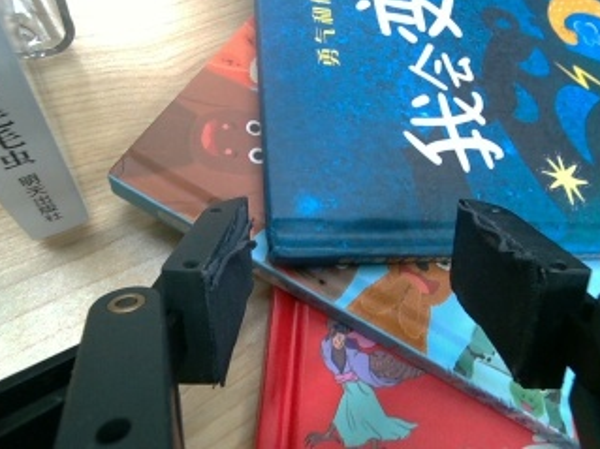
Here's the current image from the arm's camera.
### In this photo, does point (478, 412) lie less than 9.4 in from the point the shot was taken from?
Yes.

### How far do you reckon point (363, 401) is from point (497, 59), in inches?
Approximately 5.1 in.

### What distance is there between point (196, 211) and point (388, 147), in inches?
Approximately 2.2 in.

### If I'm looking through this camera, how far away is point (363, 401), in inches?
Approximately 4.4 in.

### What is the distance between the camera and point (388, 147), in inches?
Approximately 4.5 in.

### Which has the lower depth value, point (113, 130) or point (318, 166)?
Point (318, 166).

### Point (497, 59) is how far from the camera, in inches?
Approximately 5.9 in.

